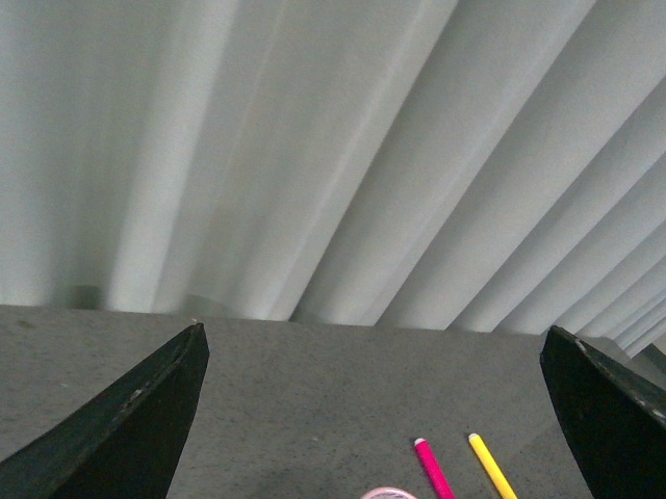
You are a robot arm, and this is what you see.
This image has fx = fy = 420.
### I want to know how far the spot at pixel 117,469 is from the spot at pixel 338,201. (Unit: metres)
Roughly 0.433 m.

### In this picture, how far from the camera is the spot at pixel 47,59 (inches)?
Somewhere near 12.6 in.

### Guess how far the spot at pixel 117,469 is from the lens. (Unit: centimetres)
The camera is 6.6 cm from the spot at pixel 117,469.

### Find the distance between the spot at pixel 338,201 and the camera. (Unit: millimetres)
The spot at pixel 338,201 sits about 485 mm away.

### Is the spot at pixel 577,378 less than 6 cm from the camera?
No.

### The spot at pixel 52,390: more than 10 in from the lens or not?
Yes.

